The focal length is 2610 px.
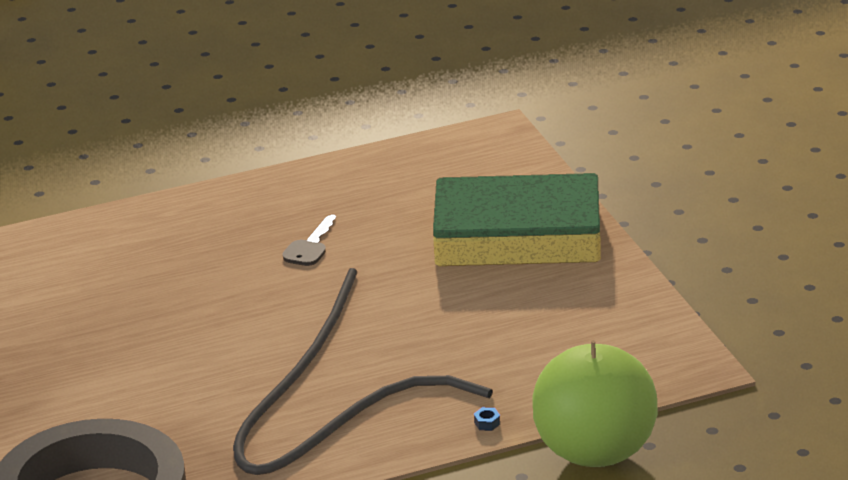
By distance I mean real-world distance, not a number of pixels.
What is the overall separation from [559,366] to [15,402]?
0.326 metres

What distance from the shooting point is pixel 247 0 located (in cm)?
194.5

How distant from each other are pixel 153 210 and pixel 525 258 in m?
0.253

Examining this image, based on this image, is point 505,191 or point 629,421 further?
point 505,191

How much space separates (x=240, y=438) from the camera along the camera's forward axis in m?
1.452

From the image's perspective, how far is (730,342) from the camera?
4.993 ft

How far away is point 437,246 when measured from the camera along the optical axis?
1.596 metres

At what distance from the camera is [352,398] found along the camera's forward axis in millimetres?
1489

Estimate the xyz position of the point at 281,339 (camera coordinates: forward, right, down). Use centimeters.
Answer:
(154.6, -8.4, 5.9)

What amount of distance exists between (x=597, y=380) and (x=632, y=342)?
0.457 feet

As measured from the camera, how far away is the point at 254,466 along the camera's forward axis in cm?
142.9

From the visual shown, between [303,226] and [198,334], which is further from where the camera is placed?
[303,226]

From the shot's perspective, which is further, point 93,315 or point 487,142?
point 487,142

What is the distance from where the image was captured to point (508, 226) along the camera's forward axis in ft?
5.216

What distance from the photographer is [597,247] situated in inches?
62.68

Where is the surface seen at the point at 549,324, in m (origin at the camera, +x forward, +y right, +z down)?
(1.544, 0.074, 0.050)

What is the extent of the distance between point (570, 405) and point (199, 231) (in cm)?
36.2
